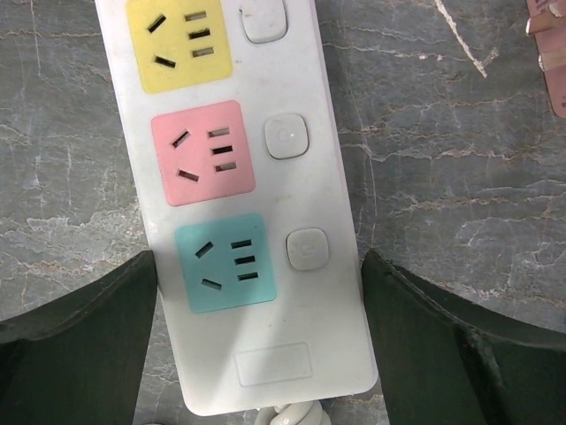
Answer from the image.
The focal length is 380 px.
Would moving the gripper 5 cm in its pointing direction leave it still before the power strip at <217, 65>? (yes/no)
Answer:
No.
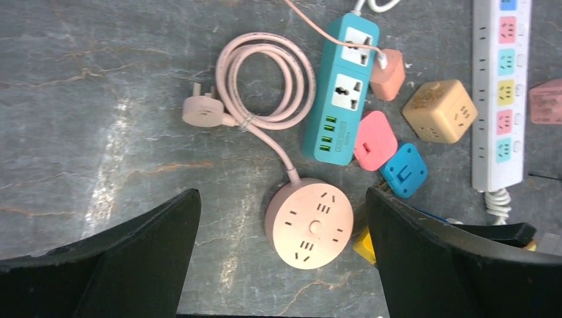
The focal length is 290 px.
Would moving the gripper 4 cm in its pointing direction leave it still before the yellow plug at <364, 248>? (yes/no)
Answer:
Yes.
